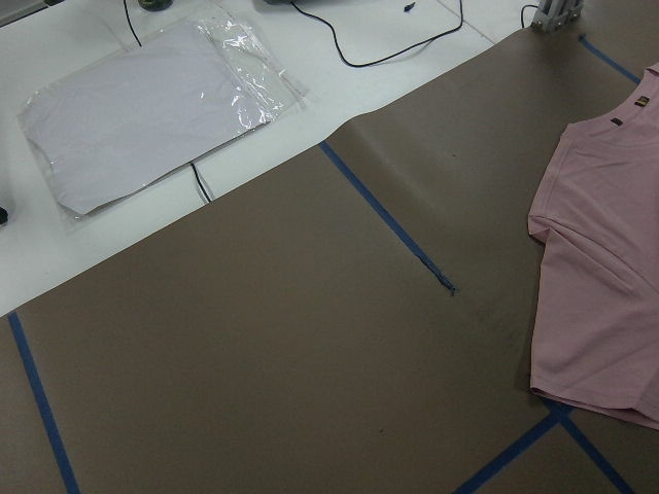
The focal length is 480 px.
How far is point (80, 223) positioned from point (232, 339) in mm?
357

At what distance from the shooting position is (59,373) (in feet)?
1.584

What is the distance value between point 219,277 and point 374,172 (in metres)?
0.221

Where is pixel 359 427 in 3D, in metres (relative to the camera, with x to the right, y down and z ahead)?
(0.028, 0.164, 0.442)

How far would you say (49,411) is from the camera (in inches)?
18.31

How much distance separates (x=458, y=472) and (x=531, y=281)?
0.208 metres

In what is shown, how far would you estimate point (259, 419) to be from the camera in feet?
1.480

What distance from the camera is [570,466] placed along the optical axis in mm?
417

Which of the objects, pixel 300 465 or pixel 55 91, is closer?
pixel 300 465

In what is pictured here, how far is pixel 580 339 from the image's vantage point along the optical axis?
0.468 metres

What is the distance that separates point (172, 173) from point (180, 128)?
8.7 centimetres

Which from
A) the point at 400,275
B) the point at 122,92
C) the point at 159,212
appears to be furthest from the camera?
the point at 122,92

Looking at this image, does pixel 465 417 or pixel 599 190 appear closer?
pixel 465 417

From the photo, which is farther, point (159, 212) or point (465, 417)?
point (159, 212)

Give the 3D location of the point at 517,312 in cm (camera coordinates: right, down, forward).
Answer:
(19.1, 6.4, 48.8)

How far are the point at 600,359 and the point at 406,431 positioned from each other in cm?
20.0

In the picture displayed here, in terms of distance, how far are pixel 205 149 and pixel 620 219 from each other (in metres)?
0.571

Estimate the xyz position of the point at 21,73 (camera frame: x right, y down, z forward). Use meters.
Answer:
(-0.553, -0.316, 0.853)

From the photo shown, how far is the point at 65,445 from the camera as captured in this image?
449mm

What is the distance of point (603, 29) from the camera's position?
0.681 meters

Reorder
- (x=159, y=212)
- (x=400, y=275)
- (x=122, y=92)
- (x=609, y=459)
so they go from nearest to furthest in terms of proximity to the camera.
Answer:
(x=609, y=459), (x=400, y=275), (x=159, y=212), (x=122, y=92)

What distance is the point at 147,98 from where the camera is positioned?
79.9cm

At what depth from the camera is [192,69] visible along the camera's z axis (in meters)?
0.826
